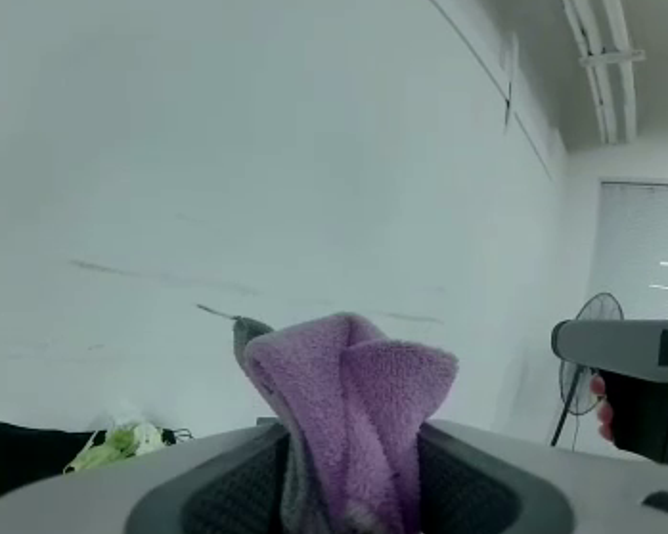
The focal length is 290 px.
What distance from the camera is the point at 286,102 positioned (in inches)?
21.71

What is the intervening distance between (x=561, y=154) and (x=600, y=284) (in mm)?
1067

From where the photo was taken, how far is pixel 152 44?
388 mm

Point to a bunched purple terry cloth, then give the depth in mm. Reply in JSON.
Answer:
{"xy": [351, 410], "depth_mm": 91}

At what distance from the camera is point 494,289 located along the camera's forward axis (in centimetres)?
122.9

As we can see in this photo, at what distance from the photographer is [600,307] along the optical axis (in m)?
1.410

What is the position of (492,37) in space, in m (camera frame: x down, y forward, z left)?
(-1.127, 1.085, -0.749)

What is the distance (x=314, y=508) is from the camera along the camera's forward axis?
3.09 inches

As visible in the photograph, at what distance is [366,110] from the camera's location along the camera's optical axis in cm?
67.5

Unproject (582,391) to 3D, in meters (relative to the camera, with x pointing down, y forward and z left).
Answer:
(0.791, 1.405, -1.614)

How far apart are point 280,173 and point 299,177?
44 millimetres

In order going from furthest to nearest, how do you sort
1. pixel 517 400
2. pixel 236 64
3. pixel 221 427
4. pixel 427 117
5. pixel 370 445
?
pixel 517 400 > pixel 427 117 > pixel 221 427 > pixel 236 64 > pixel 370 445

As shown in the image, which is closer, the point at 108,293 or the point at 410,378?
the point at 410,378

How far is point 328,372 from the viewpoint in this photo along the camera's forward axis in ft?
0.324

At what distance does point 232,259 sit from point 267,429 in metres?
0.468

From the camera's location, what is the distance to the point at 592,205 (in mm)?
1767

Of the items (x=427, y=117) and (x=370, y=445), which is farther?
(x=427, y=117)

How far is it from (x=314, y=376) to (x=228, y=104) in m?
0.550
